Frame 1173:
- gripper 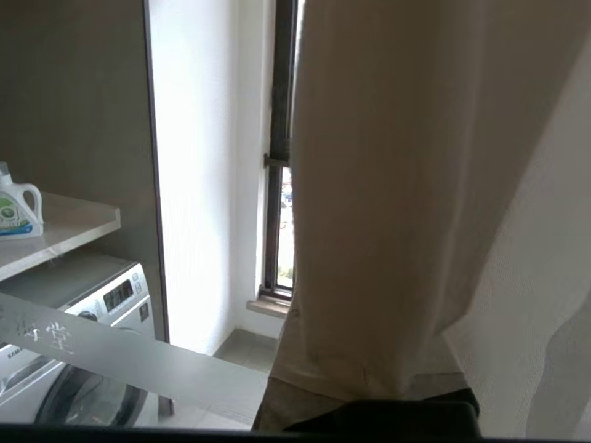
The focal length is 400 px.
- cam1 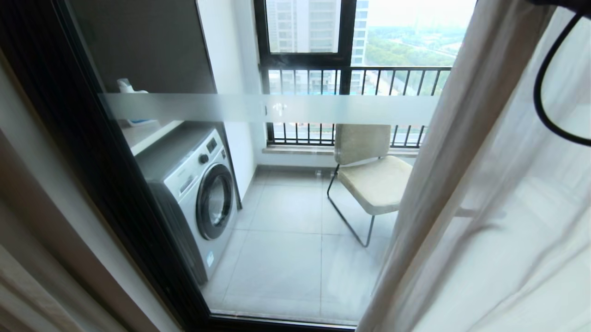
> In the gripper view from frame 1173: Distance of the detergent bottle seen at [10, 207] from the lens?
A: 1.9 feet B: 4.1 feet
B
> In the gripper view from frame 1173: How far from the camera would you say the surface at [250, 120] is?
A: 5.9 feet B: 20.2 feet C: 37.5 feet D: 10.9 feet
A
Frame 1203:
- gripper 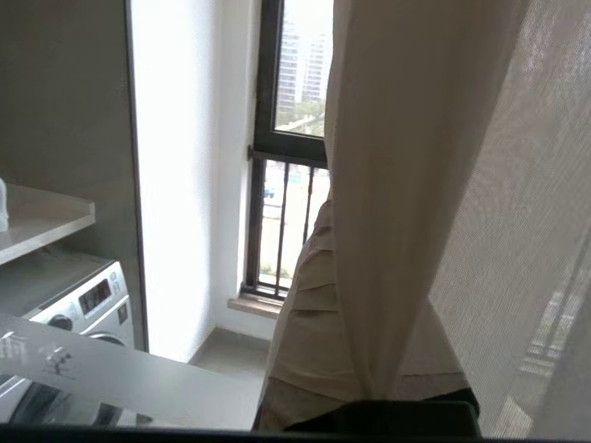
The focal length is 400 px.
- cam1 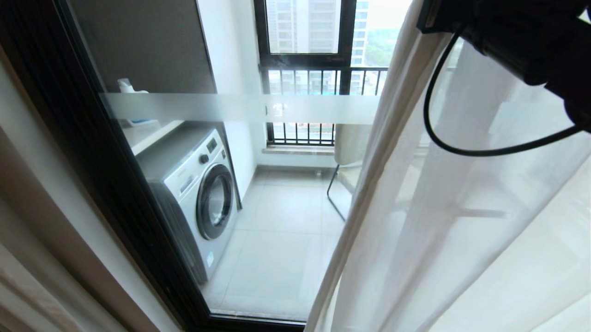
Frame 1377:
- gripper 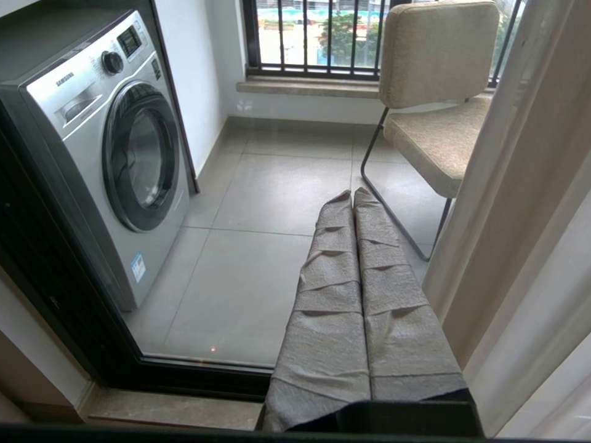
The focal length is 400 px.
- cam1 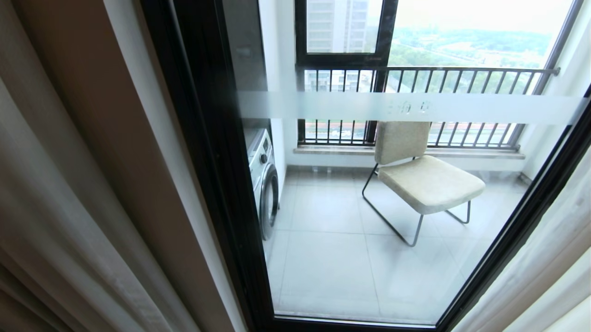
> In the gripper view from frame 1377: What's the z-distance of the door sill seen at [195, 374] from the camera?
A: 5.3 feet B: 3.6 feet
B
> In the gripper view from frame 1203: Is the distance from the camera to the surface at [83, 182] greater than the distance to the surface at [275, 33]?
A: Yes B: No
B
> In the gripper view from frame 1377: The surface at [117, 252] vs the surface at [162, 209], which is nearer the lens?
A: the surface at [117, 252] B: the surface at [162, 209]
A
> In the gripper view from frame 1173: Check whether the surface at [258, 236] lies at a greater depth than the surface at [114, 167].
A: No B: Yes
B
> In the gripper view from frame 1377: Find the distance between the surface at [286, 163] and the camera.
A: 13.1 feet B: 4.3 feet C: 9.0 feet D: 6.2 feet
D
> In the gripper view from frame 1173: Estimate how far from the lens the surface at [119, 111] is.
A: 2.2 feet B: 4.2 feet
B
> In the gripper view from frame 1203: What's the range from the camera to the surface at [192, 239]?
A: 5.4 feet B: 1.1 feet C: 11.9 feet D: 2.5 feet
A
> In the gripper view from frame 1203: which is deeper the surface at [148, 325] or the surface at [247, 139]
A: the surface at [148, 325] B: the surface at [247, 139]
B
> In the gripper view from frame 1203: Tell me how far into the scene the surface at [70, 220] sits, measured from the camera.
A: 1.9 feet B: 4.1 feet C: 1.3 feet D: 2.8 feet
B
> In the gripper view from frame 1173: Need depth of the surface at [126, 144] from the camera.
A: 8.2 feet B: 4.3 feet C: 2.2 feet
B
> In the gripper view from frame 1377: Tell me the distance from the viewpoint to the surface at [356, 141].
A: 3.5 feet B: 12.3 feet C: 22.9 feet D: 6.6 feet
D
